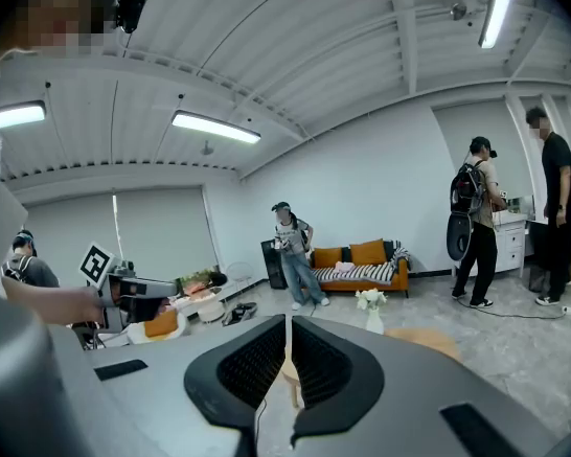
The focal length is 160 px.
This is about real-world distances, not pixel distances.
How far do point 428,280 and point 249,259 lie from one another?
11.056 ft

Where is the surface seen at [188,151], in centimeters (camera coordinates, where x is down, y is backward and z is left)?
(-128.5, -225.0, 158.2)

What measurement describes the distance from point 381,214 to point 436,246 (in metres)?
0.96

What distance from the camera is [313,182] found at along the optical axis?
9.007 ft

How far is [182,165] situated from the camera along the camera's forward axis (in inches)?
102.06

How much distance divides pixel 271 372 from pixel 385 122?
9.677ft

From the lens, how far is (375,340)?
2.29 inches

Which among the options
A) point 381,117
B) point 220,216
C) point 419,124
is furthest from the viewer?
point 220,216

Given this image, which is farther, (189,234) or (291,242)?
(189,234)

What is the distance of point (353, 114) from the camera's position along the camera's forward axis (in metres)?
2.01

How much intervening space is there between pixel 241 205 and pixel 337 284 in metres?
2.65

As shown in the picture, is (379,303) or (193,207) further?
(193,207)

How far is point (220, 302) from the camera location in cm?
232.4

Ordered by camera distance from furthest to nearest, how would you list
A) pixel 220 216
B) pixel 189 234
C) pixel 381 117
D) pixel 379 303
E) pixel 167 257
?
1. pixel 220 216
2. pixel 189 234
3. pixel 167 257
4. pixel 381 117
5. pixel 379 303

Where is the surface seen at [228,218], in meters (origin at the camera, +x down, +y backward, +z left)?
(-0.228, -3.253, 1.207)

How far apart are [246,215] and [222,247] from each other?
95.2 cm

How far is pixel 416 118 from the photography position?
5.445 ft

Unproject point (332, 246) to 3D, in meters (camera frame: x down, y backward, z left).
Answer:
(0.307, -2.672, -0.812)

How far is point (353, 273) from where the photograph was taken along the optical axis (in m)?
1.99

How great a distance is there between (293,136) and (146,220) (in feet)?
9.13

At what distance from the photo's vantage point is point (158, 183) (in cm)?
224.3

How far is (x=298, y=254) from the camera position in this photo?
2.10 m
